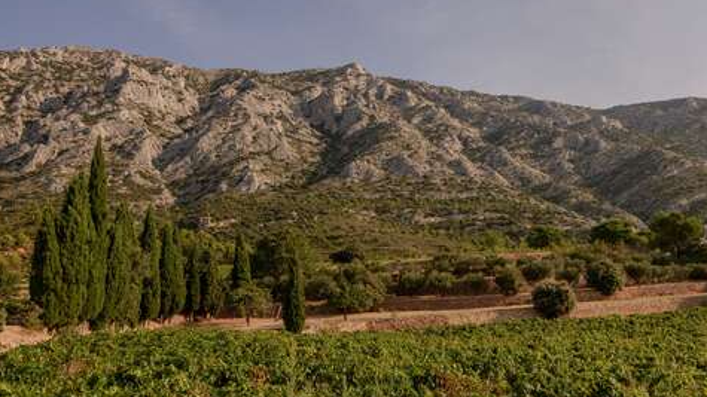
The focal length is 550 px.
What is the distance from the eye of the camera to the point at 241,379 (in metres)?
14.9

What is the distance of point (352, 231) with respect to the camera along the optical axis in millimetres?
79435

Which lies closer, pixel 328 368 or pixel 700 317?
pixel 328 368

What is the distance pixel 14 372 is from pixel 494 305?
105 feet

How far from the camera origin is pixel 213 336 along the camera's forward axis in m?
23.9

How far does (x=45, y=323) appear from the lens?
34410 millimetres

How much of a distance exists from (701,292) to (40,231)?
47196 millimetres

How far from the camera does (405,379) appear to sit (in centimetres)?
1516

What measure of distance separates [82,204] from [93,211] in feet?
6.02

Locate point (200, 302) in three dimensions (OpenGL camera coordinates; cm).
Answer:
(-1292, -886, -4808)

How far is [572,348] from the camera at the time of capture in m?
23.2

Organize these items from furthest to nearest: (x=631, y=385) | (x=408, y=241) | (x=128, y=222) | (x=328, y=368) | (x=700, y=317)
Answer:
(x=408, y=241) > (x=128, y=222) > (x=700, y=317) > (x=328, y=368) > (x=631, y=385)

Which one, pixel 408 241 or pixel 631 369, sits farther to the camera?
pixel 408 241

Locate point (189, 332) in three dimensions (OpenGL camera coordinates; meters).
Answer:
(-7.68, -6.34, -26.85)

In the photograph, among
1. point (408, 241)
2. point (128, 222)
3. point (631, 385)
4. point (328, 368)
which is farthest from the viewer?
point (408, 241)

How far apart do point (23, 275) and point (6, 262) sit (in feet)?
6.98

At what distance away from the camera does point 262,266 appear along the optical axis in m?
59.3

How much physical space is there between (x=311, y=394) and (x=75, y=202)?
2790 cm

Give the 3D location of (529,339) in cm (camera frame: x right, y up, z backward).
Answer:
(854, -686, -2602)

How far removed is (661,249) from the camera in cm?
5806

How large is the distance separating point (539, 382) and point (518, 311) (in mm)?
24064

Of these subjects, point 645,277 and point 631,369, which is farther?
point 645,277

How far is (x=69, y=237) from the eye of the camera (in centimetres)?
3488
